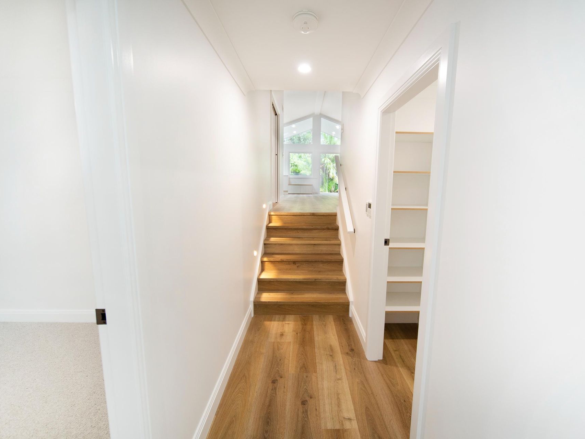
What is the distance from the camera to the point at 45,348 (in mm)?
2351

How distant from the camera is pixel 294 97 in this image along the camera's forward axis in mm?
7933

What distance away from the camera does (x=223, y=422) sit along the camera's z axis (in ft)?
5.46

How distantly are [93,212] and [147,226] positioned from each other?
162 mm

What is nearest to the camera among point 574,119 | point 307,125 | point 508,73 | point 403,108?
point 574,119

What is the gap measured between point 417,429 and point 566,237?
1208 millimetres

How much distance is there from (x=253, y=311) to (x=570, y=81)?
302 centimetres

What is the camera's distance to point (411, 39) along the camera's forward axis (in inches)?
55.2

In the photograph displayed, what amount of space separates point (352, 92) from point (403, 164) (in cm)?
99

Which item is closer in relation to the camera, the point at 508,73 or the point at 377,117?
the point at 508,73

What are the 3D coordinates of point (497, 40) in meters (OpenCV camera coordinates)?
(0.61, -0.53, 0.76)

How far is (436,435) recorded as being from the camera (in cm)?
110

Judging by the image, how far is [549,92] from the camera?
0.59 meters

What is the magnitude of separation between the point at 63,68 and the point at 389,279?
341 cm

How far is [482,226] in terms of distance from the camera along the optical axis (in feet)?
2.71

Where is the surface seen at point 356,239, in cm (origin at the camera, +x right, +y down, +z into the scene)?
(69, 22, 283)

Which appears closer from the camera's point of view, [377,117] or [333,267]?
[377,117]

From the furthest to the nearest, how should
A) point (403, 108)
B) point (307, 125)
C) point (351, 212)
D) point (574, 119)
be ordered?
point (307, 125)
point (351, 212)
point (403, 108)
point (574, 119)

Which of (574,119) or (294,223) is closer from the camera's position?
(574,119)

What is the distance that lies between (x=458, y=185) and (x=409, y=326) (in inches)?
92.2

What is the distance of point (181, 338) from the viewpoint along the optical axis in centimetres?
129

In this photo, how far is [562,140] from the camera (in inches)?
21.9

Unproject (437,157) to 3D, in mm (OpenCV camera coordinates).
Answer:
(612, -263, 1087)
